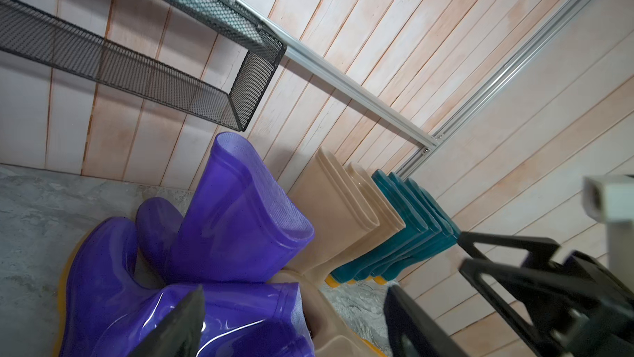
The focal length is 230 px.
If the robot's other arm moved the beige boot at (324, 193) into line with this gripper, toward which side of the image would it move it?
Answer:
left
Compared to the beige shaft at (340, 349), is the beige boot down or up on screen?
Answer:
up
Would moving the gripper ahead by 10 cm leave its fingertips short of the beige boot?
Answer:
yep
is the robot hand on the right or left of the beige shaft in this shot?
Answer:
left
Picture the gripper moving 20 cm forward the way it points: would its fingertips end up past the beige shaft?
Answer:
yep
